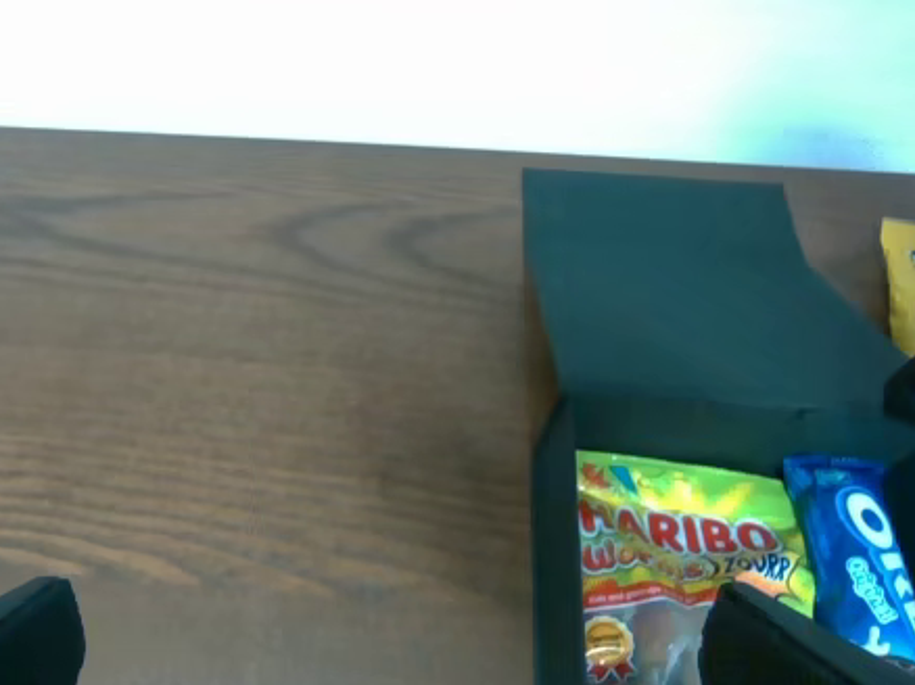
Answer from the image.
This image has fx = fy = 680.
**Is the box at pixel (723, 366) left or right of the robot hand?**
Compared with the jaws, the box at pixel (723, 366) is off to the right.

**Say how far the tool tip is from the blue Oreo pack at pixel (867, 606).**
The distance separating the blue Oreo pack at pixel (867, 606) from the fingertips is 33.2 cm.

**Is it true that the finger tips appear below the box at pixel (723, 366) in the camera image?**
Yes.

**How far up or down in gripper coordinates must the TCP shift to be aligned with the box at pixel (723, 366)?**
The up/down offset of the box at pixel (723, 366) from the tool axis, in gripper coordinates, is 7.9 cm down.

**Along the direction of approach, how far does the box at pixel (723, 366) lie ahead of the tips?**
The forward distance from the fingertips along the gripper's axis to the box at pixel (723, 366) is 25.0 cm.

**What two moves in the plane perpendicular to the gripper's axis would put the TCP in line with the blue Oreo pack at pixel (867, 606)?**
The sideways and vertical offset from the gripper's axis to the blue Oreo pack at pixel (867, 606) is 23.1 cm to the right and 16.8 cm down.

